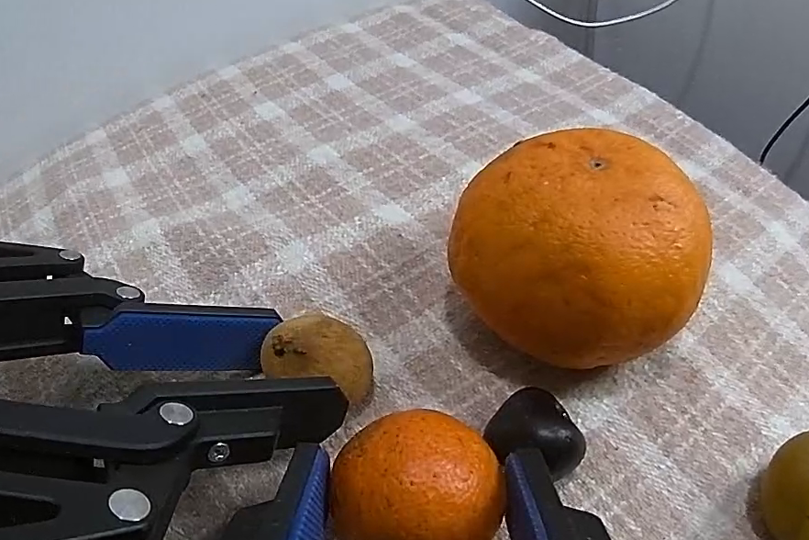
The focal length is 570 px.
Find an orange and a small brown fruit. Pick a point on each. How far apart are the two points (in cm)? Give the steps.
Orange: at (582, 238), depth ≈ 12.6 cm
Small brown fruit: at (307, 346), depth ≈ 14.4 cm
Difference across the image ≈ 7.1 cm
Depth difference = 14.4 − 12.6 = 1.8 cm
Straight-line distance = √(difference across the image² + depth difference²) = √(7.1² + 1.8²) = 7.3 cm
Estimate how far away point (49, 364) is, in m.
0.164
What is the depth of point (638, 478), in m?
0.139
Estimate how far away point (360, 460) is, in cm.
11.5
